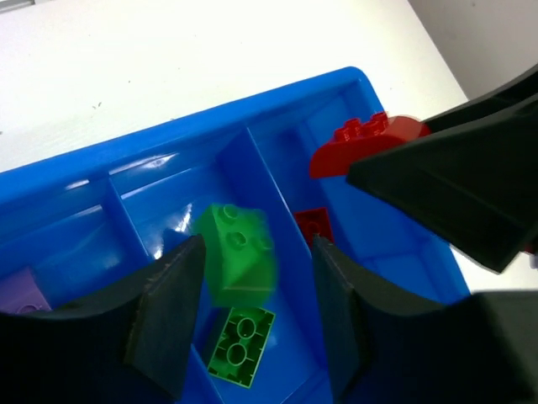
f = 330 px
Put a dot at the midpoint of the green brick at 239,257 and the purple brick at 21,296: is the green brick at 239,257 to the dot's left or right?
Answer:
right
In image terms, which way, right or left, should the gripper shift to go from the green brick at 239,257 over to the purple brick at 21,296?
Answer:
left
